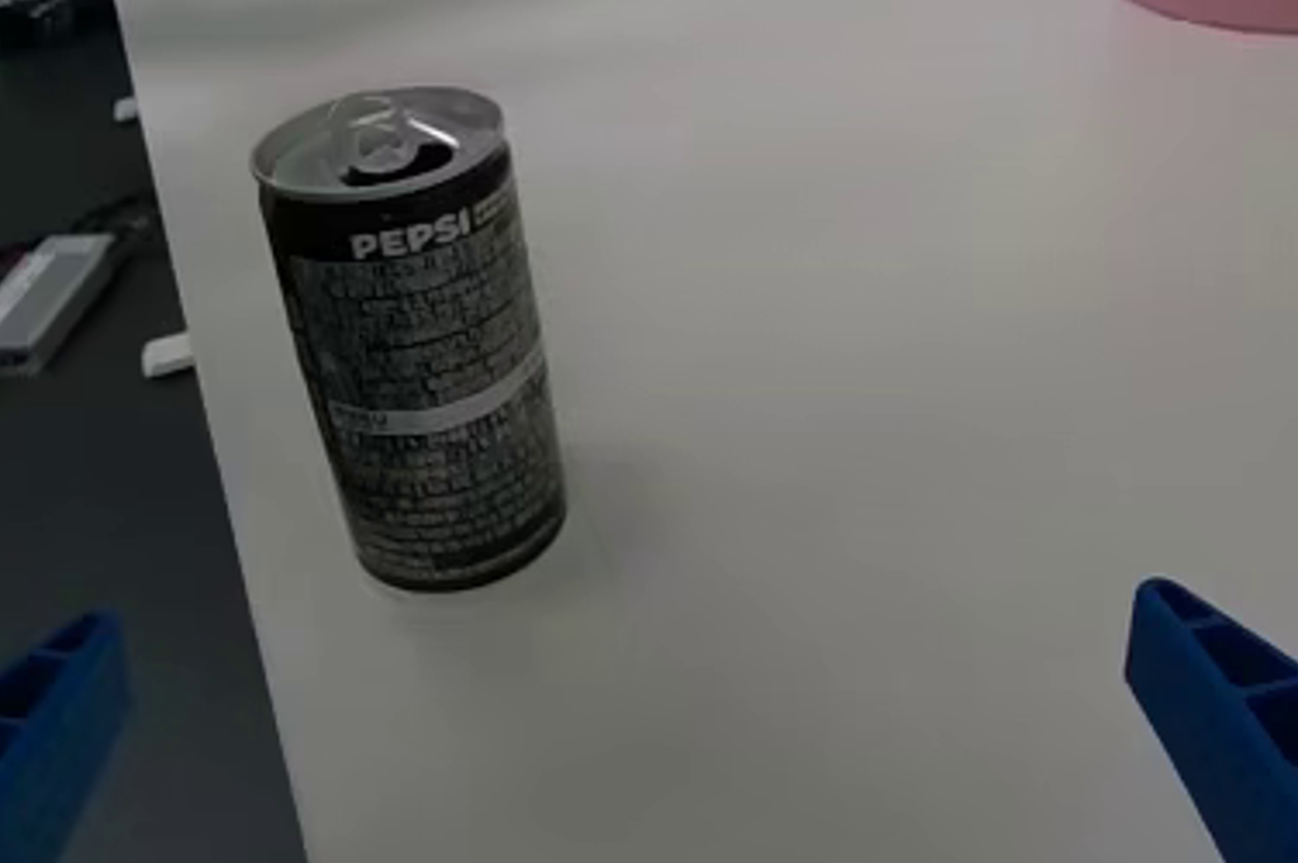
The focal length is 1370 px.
Question: Determine the physical width of the dark can.
Answer: 1.9 inches.

Question: What's your best estimate of how long the dark can is?
Answer: 4.3 inches.

Question: Find the depth of the dark can.
Answer: 10.3 inches.

